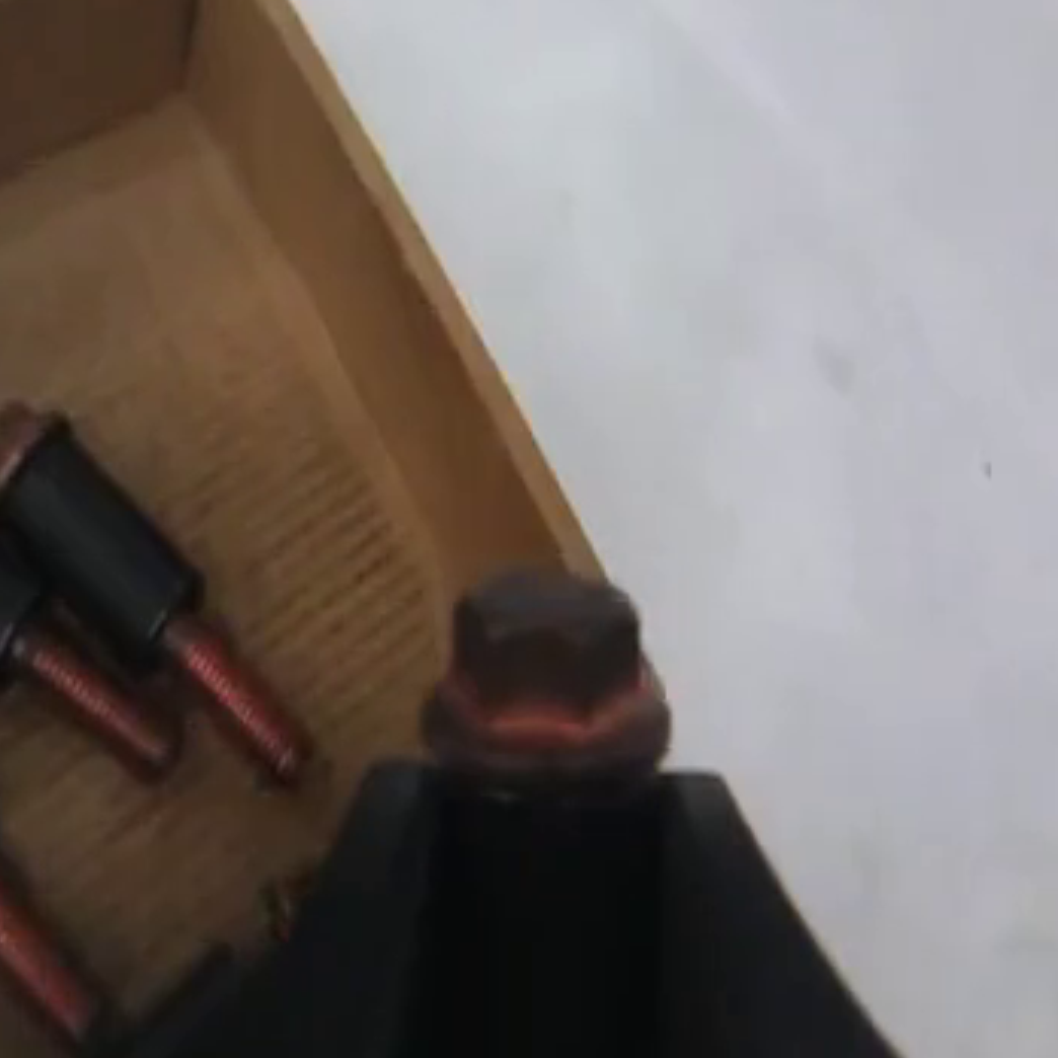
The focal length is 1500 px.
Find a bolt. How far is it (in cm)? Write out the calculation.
Pixel: (123, 579)
Opposite edges: (101, 635), (186, 561)
Apparent size = √((186 - 101)² + (635 - 561)²) = 113 px
Physical size ≈ 1.9 cm
Depth = focal length × physical size / apparent size = 1500 × 1.9 / 113 = 25.2 cm
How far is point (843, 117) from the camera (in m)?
0.39
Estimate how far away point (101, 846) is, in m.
0.26
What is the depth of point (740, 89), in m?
0.39
